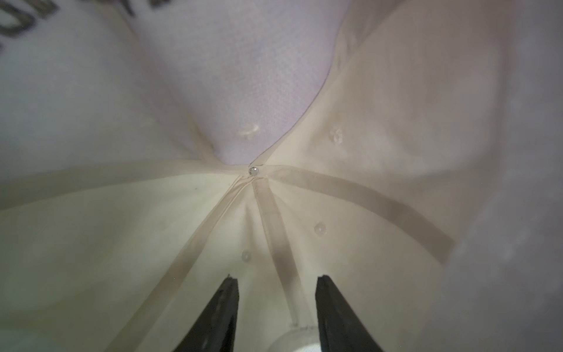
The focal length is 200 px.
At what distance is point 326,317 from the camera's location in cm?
7.6

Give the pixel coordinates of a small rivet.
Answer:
[253,171]

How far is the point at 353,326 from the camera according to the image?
0.06 metres

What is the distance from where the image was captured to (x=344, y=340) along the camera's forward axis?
60 millimetres

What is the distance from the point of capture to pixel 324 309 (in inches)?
3.12

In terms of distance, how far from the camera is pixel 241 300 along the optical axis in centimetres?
18.1
